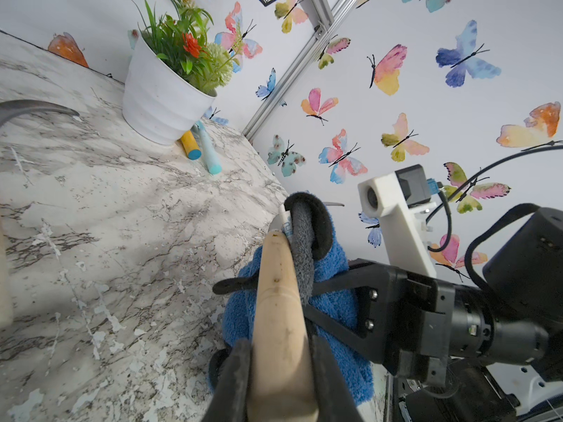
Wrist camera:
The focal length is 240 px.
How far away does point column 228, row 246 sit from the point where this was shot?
14.1in.
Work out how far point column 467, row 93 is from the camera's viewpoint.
22.7in.
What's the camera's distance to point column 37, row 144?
9.5in.
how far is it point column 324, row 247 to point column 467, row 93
25.4in.
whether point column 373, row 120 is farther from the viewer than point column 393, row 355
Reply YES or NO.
YES.
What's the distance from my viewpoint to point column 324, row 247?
6.4in.
